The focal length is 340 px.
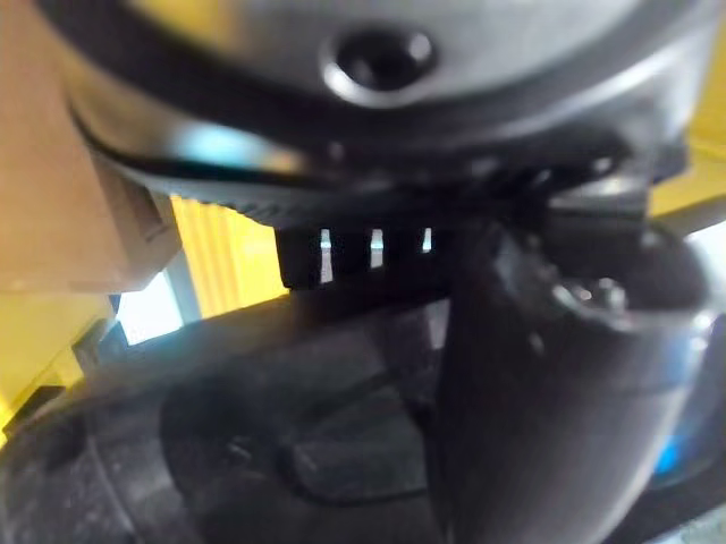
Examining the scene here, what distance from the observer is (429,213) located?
6.4cm

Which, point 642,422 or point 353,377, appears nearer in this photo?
point 642,422

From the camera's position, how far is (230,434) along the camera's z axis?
0.080 meters

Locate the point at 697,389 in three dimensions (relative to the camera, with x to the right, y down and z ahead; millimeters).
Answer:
(112, 34, 119)

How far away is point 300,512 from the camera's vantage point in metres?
0.084

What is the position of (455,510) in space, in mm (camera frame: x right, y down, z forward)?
(16, 44, 69)

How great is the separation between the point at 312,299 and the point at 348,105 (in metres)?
0.050

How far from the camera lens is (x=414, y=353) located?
0.263 ft

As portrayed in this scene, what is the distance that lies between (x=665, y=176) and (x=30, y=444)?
13.0 cm

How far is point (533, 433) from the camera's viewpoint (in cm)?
5.3

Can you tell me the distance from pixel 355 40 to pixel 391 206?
26mm

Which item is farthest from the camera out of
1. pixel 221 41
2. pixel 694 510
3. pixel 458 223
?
pixel 694 510

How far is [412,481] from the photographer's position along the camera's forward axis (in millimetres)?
85

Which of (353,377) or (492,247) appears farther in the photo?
(353,377)

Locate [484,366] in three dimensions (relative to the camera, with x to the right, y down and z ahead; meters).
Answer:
(0.018, 0.013, 0.058)

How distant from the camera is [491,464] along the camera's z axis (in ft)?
0.197

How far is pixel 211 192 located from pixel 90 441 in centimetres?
6.2

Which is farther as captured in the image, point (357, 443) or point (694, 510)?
point (694, 510)

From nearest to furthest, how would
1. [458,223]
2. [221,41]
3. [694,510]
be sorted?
[221,41] → [458,223] → [694,510]

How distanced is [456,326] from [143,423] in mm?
73

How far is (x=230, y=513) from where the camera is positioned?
0.271 feet

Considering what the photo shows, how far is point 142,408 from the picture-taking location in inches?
3.03

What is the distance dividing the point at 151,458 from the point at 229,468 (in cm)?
1.8
